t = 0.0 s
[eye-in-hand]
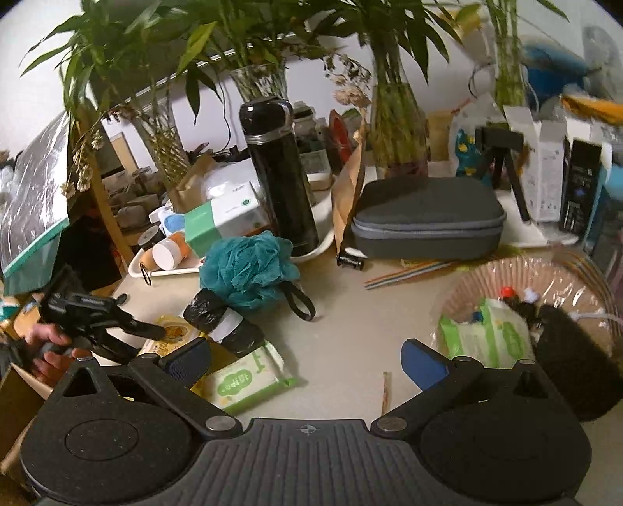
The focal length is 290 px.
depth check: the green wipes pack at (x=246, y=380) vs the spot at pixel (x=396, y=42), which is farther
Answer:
the spot at pixel (x=396, y=42)
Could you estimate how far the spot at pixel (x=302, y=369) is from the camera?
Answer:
~0.31 meters
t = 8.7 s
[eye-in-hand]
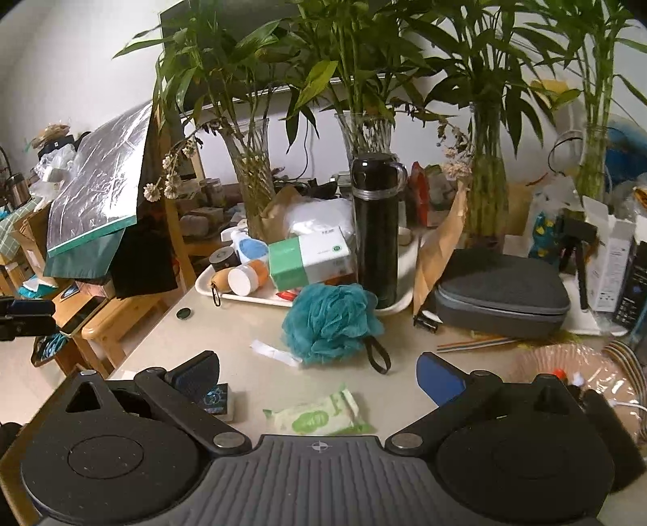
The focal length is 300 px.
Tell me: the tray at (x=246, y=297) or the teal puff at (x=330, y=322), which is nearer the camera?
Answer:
the teal puff
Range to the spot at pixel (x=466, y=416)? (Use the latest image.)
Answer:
~0.06 meters
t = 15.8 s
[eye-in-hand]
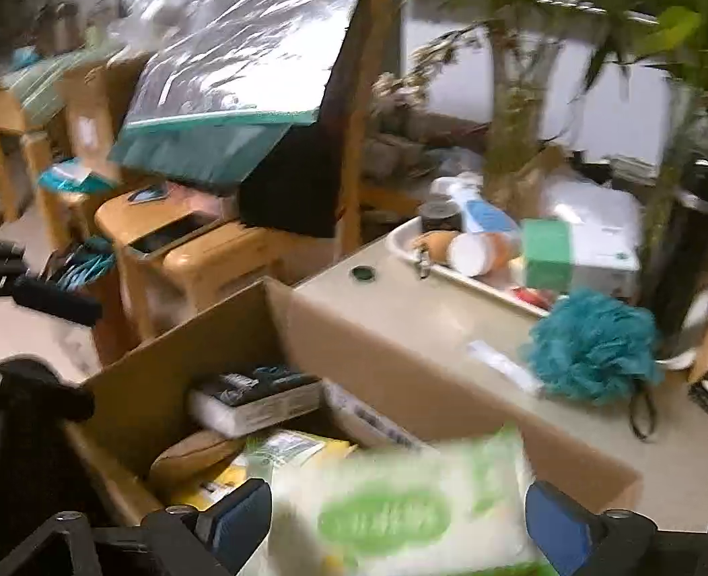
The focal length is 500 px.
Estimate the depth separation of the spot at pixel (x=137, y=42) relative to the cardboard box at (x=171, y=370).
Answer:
~0.76 meters
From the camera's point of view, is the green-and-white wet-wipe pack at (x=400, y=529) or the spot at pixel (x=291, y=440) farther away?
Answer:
the spot at pixel (x=291, y=440)
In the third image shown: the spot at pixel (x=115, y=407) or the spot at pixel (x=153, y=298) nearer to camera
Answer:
the spot at pixel (x=115, y=407)
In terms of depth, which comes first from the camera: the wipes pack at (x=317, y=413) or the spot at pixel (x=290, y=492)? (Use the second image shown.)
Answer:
the spot at pixel (x=290, y=492)
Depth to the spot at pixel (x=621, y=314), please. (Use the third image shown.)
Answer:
~0.41 meters
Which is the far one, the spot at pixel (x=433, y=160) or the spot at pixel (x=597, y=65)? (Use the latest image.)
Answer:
the spot at pixel (x=433, y=160)
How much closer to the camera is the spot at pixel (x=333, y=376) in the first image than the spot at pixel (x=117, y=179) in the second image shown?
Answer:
0.34 meters
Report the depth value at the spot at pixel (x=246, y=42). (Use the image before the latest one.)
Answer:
~0.37 meters
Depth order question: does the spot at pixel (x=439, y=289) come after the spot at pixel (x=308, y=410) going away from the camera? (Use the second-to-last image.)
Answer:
yes
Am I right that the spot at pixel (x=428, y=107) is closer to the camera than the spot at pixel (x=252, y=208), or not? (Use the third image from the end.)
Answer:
no
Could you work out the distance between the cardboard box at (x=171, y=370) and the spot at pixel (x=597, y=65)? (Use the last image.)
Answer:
~0.63 meters
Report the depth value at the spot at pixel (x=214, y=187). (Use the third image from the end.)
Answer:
~0.54 meters
